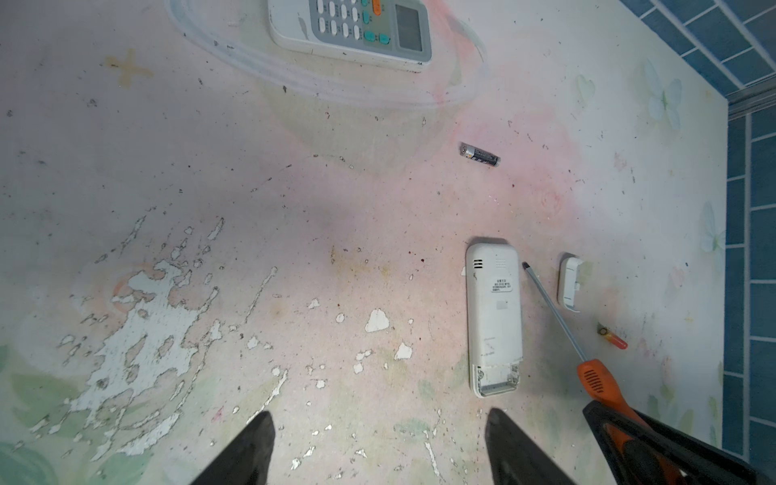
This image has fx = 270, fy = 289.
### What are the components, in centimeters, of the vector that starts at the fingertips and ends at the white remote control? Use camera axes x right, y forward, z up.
0.1, 12.8, 22.8

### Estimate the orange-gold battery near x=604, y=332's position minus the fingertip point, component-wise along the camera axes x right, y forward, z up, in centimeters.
27.5, 23.4, -2.5

